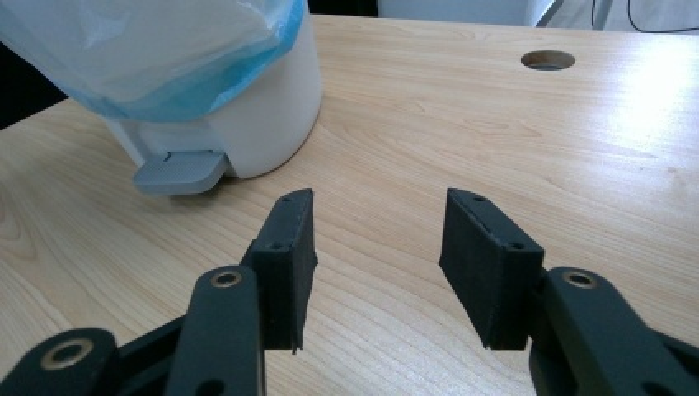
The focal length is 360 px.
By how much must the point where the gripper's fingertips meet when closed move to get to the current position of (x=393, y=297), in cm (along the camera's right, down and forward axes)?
(1.6, 4.9, 8.5)

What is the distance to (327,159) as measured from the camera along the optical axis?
299 millimetres

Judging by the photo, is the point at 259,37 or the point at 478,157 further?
the point at 478,157

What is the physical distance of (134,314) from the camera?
216 millimetres

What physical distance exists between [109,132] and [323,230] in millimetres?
313

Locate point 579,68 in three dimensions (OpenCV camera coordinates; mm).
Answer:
(220, -123, 340)

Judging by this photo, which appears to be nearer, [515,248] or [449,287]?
[515,248]

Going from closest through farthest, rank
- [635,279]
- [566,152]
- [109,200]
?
[635,279] < [566,152] < [109,200]

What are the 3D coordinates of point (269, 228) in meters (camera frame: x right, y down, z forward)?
(-0.018, 0.007, 0.083)

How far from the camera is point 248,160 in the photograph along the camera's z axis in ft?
0.92

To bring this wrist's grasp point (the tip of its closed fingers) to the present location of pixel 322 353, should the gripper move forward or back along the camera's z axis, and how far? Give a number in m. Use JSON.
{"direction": "forward", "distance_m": 0.068}

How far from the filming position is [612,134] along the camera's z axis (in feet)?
0.87

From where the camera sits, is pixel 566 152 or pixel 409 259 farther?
pixel 566 152

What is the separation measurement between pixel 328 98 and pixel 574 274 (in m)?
0.34

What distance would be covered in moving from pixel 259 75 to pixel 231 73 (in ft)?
0.06

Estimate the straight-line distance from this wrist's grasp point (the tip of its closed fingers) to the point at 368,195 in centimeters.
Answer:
14.7

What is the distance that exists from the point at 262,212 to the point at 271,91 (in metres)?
0.09

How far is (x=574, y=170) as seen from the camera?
245 millimetres

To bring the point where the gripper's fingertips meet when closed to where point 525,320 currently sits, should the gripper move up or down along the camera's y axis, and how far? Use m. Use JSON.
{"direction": "down", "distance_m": 0.020}

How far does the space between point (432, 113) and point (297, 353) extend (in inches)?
9.25

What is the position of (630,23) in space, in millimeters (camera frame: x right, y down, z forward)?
(1325, -817, 1674)

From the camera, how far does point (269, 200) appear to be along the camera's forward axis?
0.894ft

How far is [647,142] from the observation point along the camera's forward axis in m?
0.25

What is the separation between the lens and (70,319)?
0.724ft

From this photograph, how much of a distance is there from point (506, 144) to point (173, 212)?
0.27 m

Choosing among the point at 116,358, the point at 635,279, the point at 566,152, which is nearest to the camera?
the point at 116,358

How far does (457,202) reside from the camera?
94 millimetres
